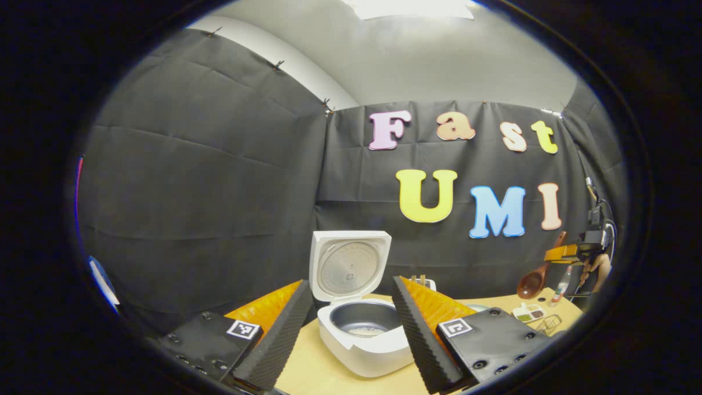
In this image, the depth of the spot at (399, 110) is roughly 122.8 centimetres.
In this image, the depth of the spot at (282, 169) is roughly 99.2 centimetres.
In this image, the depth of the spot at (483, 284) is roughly 74.1 centimetres.
